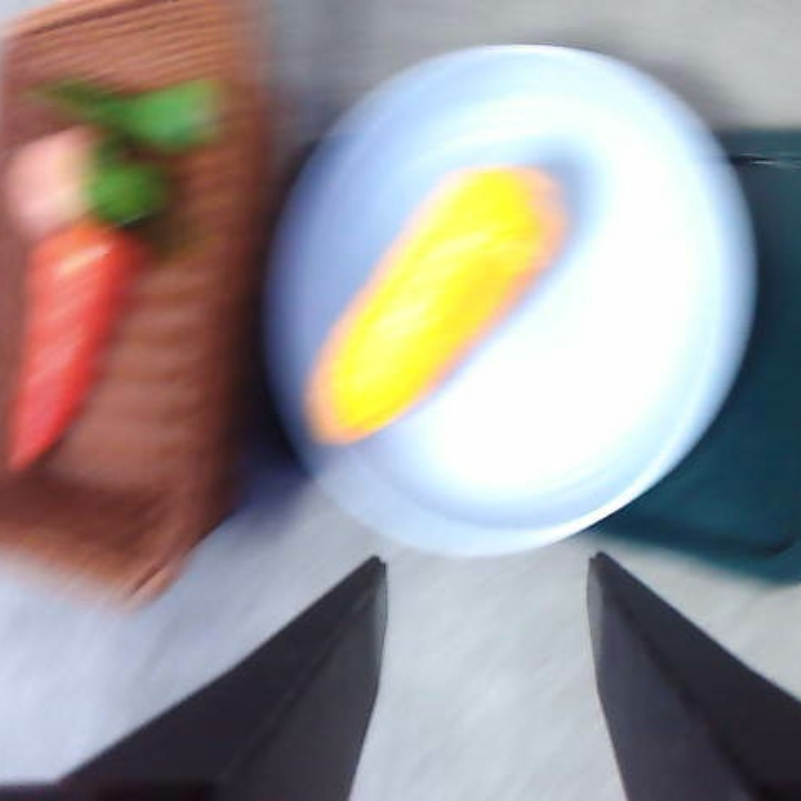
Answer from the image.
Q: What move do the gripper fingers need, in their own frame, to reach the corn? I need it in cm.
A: 1.9 cm to the left, 0.5 cm up, 17.2 cm forward
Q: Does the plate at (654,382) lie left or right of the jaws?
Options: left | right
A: right
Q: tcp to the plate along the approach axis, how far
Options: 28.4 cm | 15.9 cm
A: 15.9 cm
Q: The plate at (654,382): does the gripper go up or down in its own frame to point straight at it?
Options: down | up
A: down
